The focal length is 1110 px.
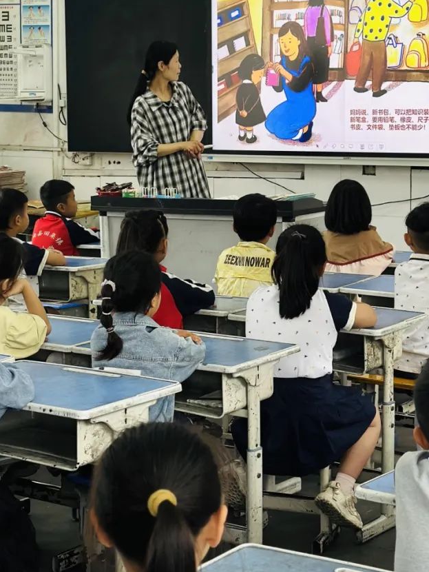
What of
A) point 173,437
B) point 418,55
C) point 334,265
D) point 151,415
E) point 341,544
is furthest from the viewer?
point 418,55

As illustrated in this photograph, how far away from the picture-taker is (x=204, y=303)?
363cm

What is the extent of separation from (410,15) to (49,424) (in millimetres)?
3826

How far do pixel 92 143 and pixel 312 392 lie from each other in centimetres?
441

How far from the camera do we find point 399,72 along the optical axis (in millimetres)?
6103

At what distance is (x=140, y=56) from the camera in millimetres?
7040

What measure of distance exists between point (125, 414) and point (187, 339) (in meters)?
0.47

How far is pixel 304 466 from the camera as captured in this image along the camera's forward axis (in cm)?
325

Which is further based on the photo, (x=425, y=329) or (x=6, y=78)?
(x=6, y=78)

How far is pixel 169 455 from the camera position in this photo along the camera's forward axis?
129 centimetres

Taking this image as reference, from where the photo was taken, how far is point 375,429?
11.2ft

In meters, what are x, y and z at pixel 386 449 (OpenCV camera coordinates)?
(0.56, 0.53, 3.68)

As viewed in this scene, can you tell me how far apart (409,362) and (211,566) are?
2.43 metres

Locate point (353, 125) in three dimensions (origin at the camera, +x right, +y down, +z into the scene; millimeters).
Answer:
(793, -916, 6299)

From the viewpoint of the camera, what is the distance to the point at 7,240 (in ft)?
10.2

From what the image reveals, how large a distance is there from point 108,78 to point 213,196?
41.6 inches

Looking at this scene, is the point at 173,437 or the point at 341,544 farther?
the point at 341,544

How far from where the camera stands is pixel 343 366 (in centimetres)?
383

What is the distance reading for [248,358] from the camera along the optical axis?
2.96 metres

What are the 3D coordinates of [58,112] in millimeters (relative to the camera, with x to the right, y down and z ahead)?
(-1067, -1181, 7535)

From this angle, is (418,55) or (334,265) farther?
(418,55)

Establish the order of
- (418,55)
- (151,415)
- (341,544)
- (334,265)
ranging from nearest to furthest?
(151,415) → (341,544) → (334,265) → (418,55)

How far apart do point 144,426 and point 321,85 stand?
5242 millimetres
